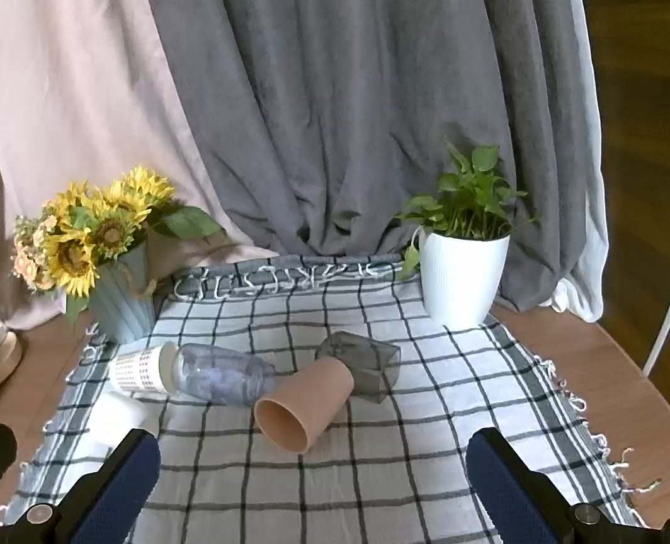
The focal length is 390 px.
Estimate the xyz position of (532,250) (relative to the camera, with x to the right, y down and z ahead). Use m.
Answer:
(0.325, -0.043, 0.582)

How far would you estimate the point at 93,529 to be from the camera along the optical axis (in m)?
0.058

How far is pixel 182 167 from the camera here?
62.2 centimetres

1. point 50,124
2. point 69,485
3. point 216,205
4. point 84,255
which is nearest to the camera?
point 69,485

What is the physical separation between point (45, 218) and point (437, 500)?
603mm

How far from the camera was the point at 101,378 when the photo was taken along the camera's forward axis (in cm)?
49.7

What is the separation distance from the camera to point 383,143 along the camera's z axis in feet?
1.935

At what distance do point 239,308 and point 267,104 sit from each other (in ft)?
1.140

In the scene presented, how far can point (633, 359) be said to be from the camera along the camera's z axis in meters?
0.479

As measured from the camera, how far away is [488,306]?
574mm

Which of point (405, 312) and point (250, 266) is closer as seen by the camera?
point (405, 312)

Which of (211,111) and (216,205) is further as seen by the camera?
(216,205)

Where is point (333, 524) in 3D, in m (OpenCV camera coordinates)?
(0.001, 0.231, 0.304)

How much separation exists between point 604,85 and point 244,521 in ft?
2.562

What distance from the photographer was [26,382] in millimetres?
491

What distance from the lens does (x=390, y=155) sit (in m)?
0.625

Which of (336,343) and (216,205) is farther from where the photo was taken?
(216,205)

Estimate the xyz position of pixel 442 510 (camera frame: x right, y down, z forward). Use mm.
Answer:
(107, 223, 310)

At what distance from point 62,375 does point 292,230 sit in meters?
0.476

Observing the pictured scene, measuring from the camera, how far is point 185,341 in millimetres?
576

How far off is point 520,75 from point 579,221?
24.4 centimetres

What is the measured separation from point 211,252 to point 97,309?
0.247 meters

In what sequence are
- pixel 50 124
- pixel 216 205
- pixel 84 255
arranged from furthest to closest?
pixel 216 205, pixel 50 124, pixel 84 255
